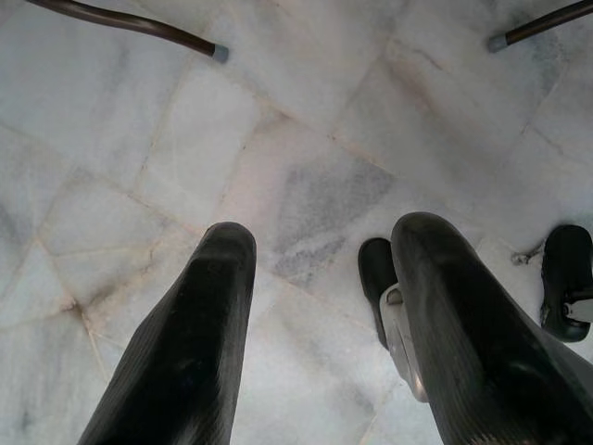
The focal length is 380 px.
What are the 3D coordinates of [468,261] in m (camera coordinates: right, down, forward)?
(0.034, 0.008, 0.077)

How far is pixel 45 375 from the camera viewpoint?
66.6cm

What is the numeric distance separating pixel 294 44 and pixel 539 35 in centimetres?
41.5

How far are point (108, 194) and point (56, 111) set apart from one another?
0.172 meters

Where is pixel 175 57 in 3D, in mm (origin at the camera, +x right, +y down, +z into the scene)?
(-215, -283, 645)

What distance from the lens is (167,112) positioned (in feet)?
2.127

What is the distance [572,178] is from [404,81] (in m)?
0.329

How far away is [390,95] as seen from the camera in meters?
0.639

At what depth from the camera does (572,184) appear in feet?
2.090

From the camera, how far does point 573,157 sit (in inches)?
25.07

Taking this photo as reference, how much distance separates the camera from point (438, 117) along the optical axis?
0.638 meters

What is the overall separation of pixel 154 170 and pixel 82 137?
0.141m

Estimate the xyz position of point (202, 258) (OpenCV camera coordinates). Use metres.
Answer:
(-0.021, 0.008, 0.079)

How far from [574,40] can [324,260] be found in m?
0.561

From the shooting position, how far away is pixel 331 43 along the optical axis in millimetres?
640

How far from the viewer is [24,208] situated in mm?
662

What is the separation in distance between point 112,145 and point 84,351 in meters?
0.369

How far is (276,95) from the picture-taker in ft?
2.108
